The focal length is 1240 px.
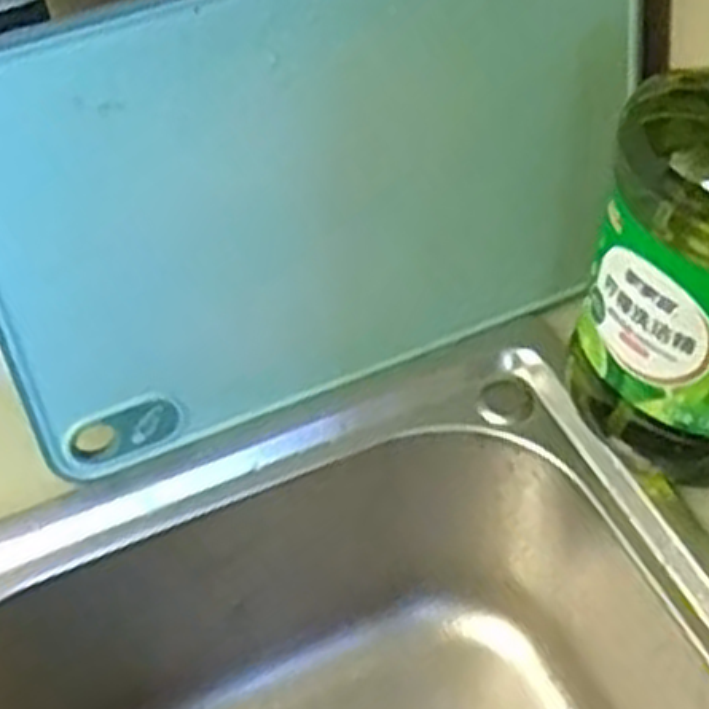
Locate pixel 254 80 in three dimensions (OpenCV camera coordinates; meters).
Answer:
(-0.047, -0.128, 0.579)

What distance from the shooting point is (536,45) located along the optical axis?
2.050 feet

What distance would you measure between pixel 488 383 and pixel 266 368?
12.5 centimetres

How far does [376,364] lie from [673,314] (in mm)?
201

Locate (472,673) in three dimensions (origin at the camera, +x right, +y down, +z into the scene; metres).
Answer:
(0.073, 0.196, 0.767)

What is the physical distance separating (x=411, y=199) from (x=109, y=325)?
172 mm

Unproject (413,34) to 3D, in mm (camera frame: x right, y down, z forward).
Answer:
(28, -154, 596)

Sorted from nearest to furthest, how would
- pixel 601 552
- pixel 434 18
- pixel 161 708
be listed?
pixel 434 18 → pixel 601 552 → pixel 161 708

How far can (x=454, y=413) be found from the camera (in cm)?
69.7

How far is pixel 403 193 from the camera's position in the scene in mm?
662

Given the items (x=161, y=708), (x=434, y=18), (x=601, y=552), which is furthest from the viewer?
(x=161, y=708)

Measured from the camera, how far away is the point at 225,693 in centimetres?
75.9

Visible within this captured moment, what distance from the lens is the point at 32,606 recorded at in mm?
643

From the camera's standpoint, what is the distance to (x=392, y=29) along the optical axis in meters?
0.589

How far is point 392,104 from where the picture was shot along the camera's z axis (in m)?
0.622

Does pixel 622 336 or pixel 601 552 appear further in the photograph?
pixel 601 552

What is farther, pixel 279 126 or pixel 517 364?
pixel 517 364

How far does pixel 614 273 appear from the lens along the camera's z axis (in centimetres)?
58.5

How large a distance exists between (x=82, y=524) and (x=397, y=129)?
26.0cm

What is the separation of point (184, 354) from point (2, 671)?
0.628 ft

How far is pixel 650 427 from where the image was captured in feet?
2.082

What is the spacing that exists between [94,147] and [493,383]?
0.854ft
